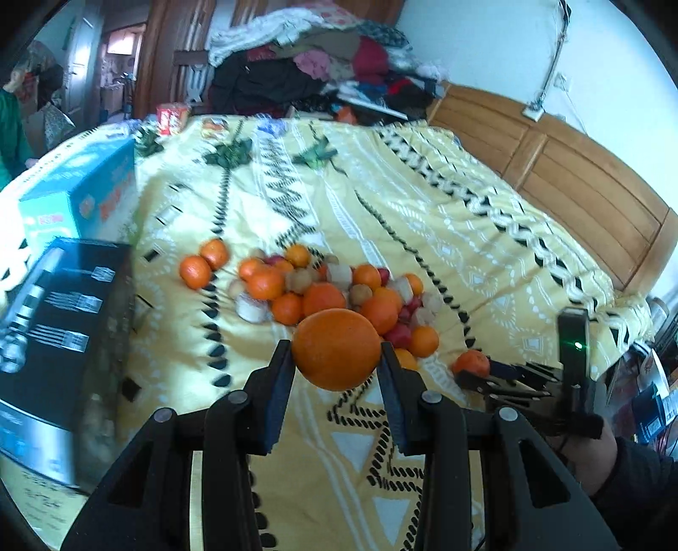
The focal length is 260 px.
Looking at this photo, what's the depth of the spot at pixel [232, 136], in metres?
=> Maybe 0.761 m.
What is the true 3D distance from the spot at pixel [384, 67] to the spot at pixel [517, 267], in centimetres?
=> The distance is about 139.6 cm.
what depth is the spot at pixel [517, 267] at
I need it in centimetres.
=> Close to 42.8 cm.
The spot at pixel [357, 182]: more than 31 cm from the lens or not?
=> Yes.
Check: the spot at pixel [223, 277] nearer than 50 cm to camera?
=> Yes.
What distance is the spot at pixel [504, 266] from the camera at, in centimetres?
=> Estimated at 43.5 cm.
